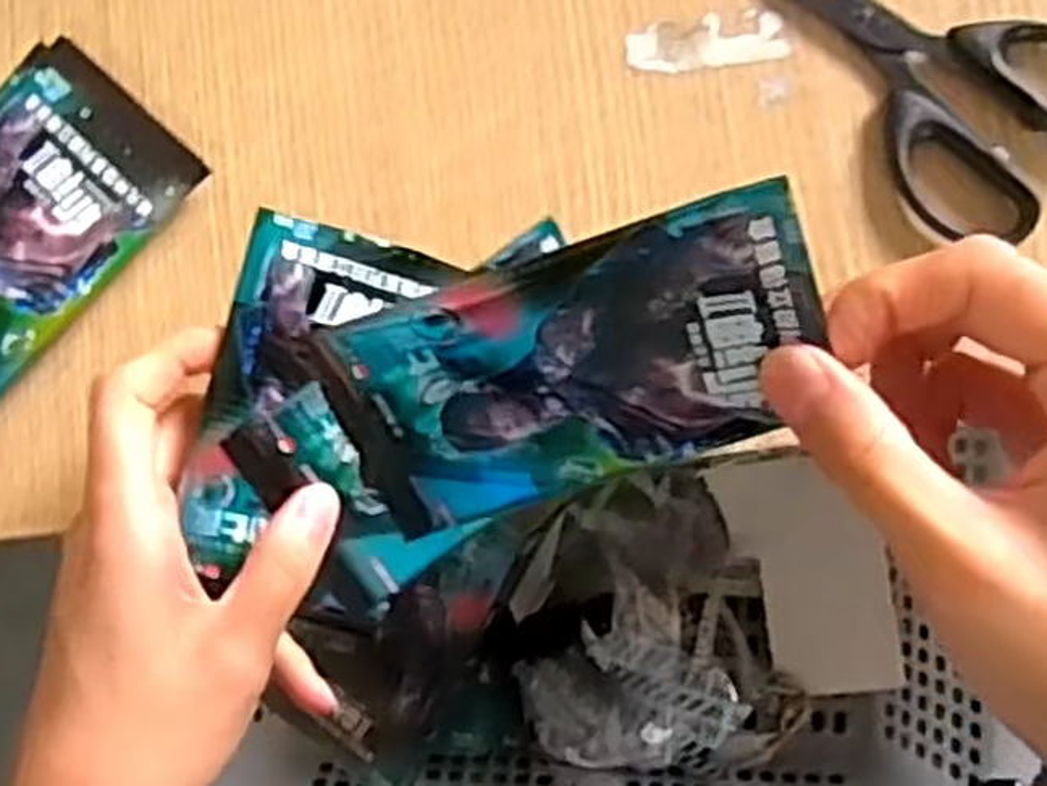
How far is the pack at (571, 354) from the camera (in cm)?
27.9
